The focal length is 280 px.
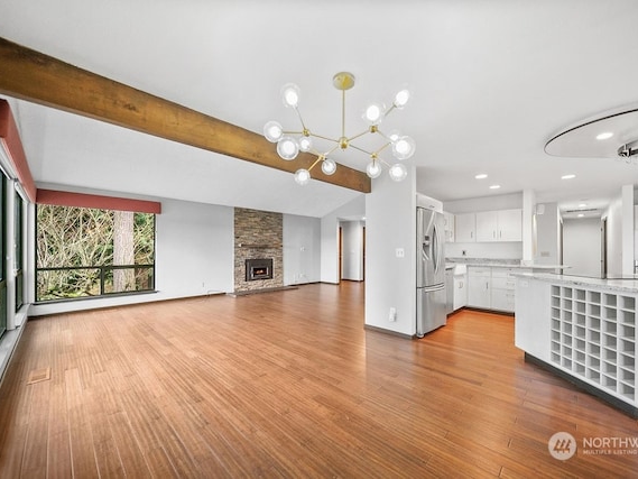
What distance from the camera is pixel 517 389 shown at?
2538 millimetres

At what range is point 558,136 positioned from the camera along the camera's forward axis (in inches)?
109

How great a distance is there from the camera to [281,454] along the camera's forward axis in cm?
181

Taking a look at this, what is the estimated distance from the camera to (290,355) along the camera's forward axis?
347 centimetres

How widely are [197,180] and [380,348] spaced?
4.81 metres

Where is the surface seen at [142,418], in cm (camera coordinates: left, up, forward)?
(138, -141, 223)

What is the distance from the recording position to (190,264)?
281 inches

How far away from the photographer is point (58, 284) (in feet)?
18.7

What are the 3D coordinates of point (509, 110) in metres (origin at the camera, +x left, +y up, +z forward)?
(-1.70, 1.14, 2.42)

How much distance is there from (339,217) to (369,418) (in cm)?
794

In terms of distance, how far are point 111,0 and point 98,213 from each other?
20.4 ft

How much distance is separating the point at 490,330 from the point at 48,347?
635cm

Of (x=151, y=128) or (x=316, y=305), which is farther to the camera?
(x=316, y=305)

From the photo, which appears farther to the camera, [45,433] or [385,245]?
[385,245]

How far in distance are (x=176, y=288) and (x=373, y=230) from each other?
203 inches

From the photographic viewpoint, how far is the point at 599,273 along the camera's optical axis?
8.18m

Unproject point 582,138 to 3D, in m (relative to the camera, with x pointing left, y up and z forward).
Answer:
(-2.68, 1.02, 2.74)

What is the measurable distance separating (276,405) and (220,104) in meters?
2.65

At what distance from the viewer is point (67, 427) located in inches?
84.4

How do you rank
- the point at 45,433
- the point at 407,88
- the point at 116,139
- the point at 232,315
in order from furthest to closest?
the point at 232,315
the point at 116,139
the point at 45,433
the point at 407,88

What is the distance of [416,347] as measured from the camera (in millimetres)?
3685

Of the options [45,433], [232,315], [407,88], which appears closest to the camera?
[407,88]

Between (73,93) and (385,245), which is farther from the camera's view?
(385,245)
